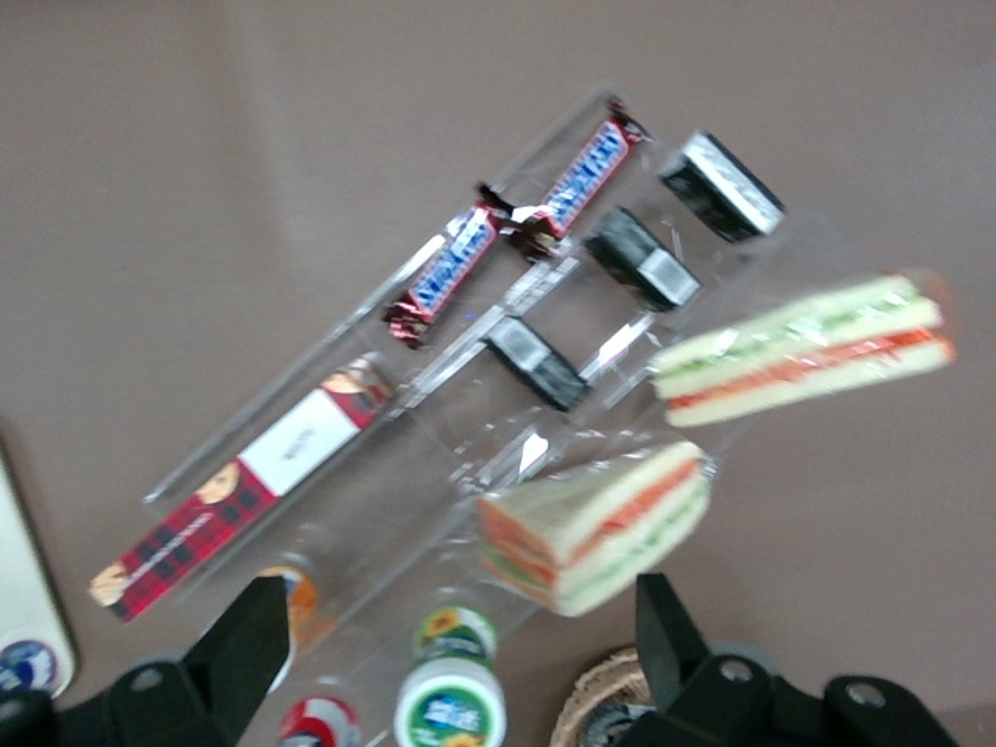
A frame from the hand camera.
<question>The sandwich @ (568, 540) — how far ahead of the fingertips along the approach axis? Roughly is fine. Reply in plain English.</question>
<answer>Looking down the gripper's axis, the fingertips are behind the sandwich @ (568, 540) by 12 centimetres.</answer>
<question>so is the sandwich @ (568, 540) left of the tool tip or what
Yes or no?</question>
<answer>no</answer>
